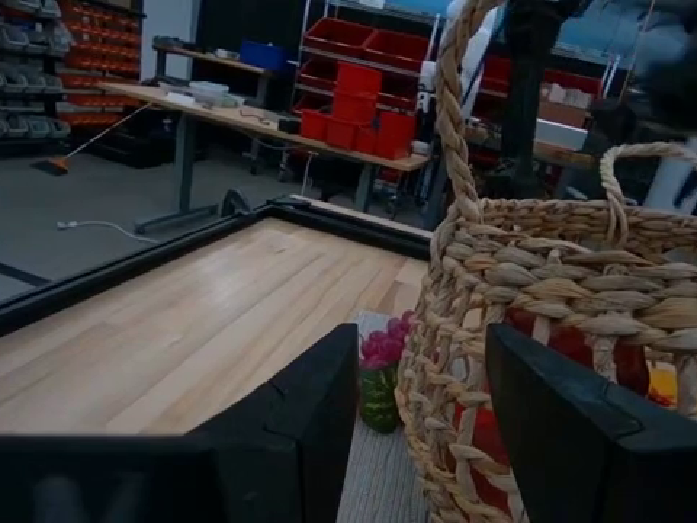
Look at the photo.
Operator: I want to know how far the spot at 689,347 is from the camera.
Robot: The camera is 5.7 inches from the spot at 689,347.
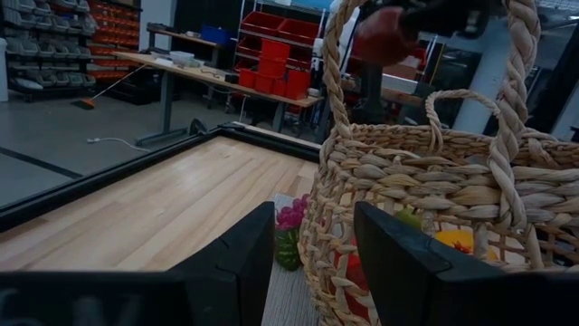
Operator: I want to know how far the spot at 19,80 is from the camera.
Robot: The camera is 133.2 inches from the spot at 19,80.
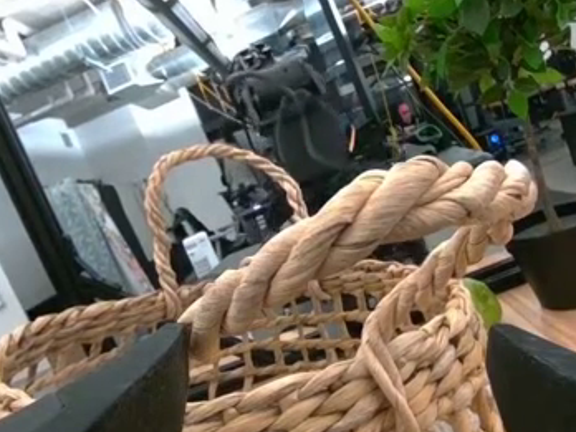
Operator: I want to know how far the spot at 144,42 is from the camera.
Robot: The camera is 192.4 inches from the spot at 144,42.
